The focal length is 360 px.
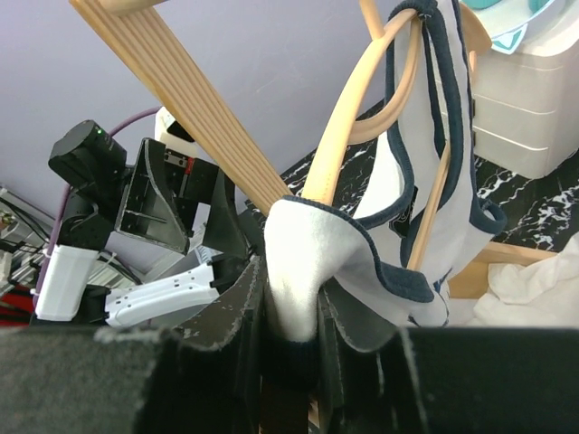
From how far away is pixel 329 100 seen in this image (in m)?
0.89

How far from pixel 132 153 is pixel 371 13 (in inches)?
27.16

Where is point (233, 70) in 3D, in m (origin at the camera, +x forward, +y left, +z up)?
(0.738, 0.124, 0.316)

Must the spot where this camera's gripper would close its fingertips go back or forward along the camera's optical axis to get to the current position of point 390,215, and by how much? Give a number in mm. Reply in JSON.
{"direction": "forward", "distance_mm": 42}

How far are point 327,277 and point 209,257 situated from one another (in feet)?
2.59

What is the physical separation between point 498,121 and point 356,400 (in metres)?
0.67

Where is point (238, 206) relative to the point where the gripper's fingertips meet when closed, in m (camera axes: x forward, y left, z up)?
(0.792, 0.143, 0.057)

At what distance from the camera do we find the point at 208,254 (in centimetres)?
87.7

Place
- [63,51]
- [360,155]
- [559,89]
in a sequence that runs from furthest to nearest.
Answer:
1. [360,155]
2. [63,51]
3. [559,89]

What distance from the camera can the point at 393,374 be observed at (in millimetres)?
45

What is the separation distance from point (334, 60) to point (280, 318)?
82.9 centimetres

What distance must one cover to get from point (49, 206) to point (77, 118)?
20.3 cm

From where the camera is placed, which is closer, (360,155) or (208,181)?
(208,181)

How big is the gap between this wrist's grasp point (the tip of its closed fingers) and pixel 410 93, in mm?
122

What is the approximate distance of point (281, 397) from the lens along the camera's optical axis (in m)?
0.11

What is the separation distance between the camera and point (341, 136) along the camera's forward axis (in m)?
0.14

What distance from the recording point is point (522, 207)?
0.61 m

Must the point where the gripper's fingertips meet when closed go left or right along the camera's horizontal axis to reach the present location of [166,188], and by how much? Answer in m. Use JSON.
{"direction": "left", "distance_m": 0.122}

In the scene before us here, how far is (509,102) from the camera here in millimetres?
551

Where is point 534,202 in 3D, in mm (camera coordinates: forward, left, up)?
(608, -418, 33)

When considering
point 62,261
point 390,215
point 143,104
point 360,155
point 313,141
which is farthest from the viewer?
point 313,141

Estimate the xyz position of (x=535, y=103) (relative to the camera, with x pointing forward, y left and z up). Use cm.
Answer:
(51.8, -35.8, 17.4)

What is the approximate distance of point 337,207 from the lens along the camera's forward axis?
2.581 ft

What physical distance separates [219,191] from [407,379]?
0.41 meters

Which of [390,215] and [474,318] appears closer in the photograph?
[390,215]

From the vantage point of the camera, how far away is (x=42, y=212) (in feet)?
2.38

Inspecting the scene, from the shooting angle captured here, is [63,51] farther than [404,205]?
Yes
